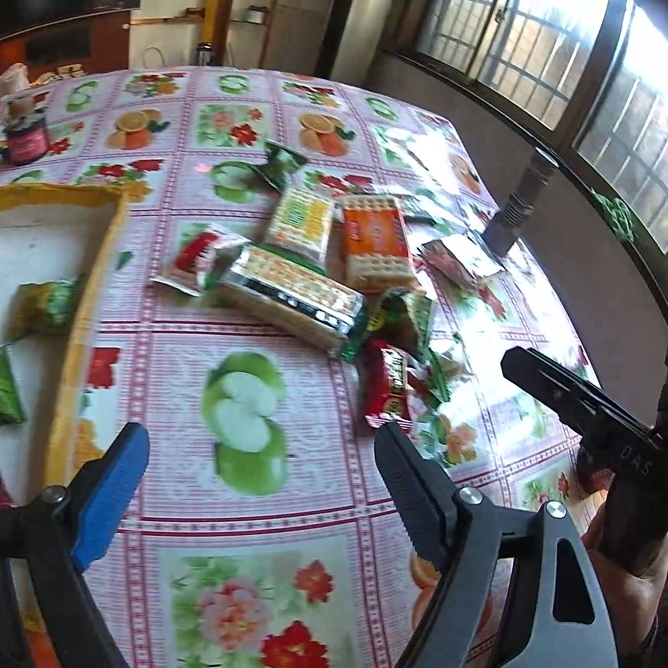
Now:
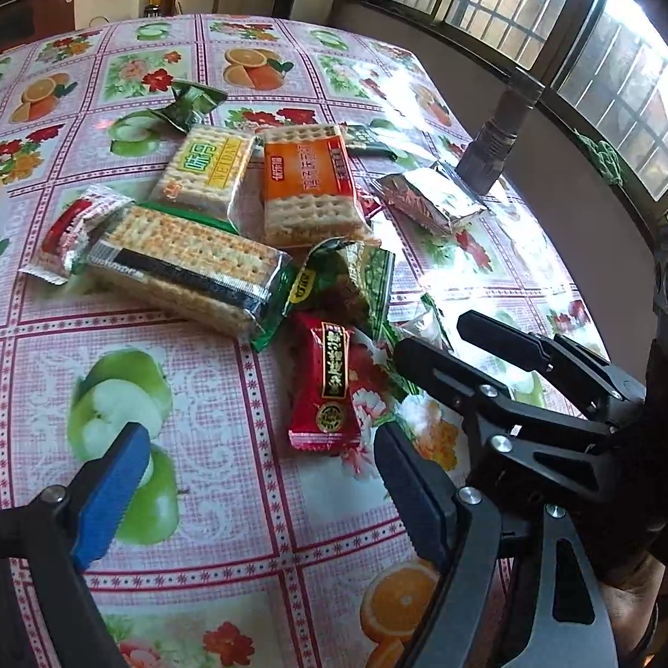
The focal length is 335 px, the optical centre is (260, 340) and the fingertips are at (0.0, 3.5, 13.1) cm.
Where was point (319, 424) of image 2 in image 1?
[386, 413]
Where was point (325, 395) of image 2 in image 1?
[391, 393]
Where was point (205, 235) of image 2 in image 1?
[308, 275]
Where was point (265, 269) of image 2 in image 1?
[351, 306]
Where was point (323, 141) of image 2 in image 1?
[387, 211]
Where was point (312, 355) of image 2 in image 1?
[382, 366]
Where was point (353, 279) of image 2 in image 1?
[410, 317]
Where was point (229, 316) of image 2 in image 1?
[328, 335]
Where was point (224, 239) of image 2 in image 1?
[321, 281]
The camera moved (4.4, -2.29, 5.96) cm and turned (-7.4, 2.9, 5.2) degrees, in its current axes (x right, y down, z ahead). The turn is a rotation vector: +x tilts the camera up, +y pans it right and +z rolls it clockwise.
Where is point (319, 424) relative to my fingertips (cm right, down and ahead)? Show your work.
In image 1: (386, 413)
Lens distortion: small
With the camera's turn undone = (386, 413) rotated by (7.4, -2.9, -5.2) degrees = (369, 357)
Disparity in y = 357 − 424 = -67 px
Pixels from centre = 357 − 340 = 17 px
Depth = (focal length × move down − pixels from centre × move ahead) ÷ disparity = (335 × (-2.29) − 17 × 5.96) ÷ (-67) = (-767.15 − 101.32) ÷ (-67) = -868.47 ÷ (-67) = 13.0 cm
Right of the camera ≈ 2.4 cm
Down from the camera ≈ 3.4 cm
Offset = (right, down, depth) − fingertips = (2.4, 3.4, 13.0) − (0.0, 3.5, 13.1) = (2.4, -0.1, -0.1) cm
Would the fingertips close on that exact spot? maybe
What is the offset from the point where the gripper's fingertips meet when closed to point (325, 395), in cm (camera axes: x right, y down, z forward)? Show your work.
In image 1: (391, 393)
Lens distortion: small
With the camera's turn undone = (391, 393) rotated by (7.4, -2.9, -5.2) degrees = (373, 338)
Disparity in y = 338 − 395 = -57 px
Pixels from centre = 338 − 340 = -2 px
Depth = (focal length × move down − pixels from centre × move ahead) ÷ disparity = (335 × (-2.29) − (-2) × 5.96) ÷ (-57) = (-767.15 − (-11.92)) ÷ (-57) = -755.23 ÷ (-57) = 13.2 cm
Right of the camera = (x − centre x) × depth ÷ focal length = (325 − 260) × 13.2 ÷ 335 = 2.6 cm
Down from the camera = (y − centre y) × depth ÷ focal length = (395 − 340) × 13.2 ÷ 335 = 2.2 cm
Offset = (right, down, depth) − fingertips = (2.6, 2.2, 13.2) − (0.0, 3.5, 13.1) = (2.6, -1.3, 0.1) cm
Would the fingertips close on that exact spot? maybe
